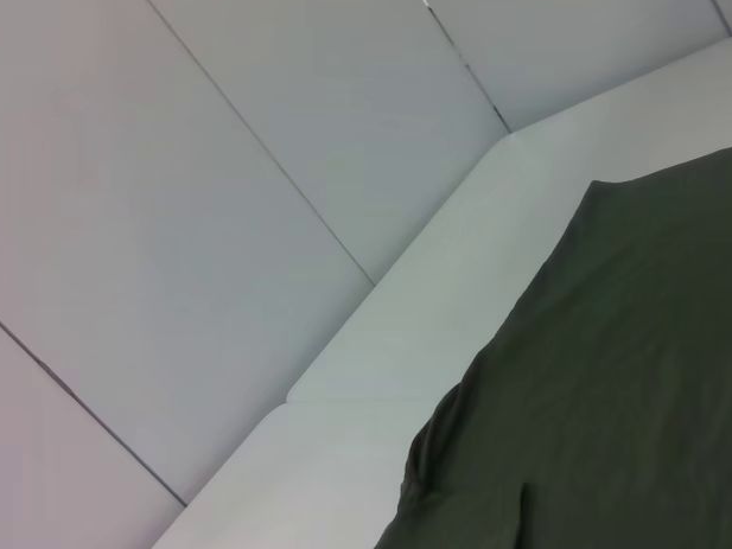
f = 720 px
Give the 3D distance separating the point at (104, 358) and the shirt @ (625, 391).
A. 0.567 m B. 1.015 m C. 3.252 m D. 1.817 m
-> A.
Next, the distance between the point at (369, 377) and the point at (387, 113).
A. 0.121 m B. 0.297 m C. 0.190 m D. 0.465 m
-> D.
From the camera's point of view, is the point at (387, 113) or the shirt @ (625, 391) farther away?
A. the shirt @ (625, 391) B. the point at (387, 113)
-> B.
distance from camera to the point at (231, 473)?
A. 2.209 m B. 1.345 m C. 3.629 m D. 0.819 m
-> D.
